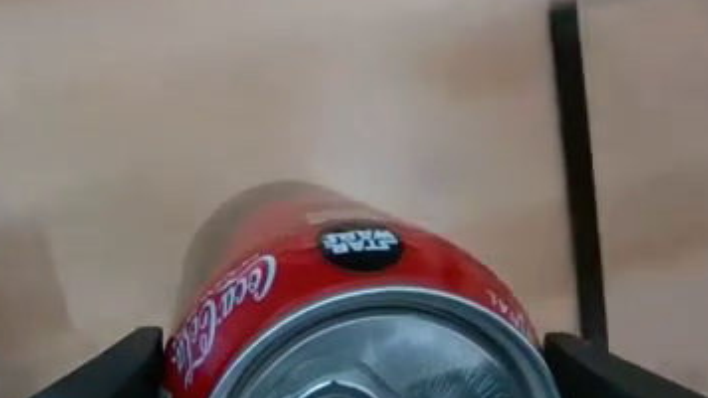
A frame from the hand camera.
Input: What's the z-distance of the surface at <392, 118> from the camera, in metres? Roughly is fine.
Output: roughly 0.23 metres
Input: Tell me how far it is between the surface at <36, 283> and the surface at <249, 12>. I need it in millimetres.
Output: roughly 117 millimetres
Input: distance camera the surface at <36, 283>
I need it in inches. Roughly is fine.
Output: roughly 8 inches
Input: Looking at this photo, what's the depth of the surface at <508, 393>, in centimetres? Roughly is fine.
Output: roughly 9 centimetres
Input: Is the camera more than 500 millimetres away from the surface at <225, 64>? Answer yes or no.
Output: no
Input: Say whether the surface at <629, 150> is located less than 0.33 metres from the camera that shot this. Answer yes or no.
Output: yes
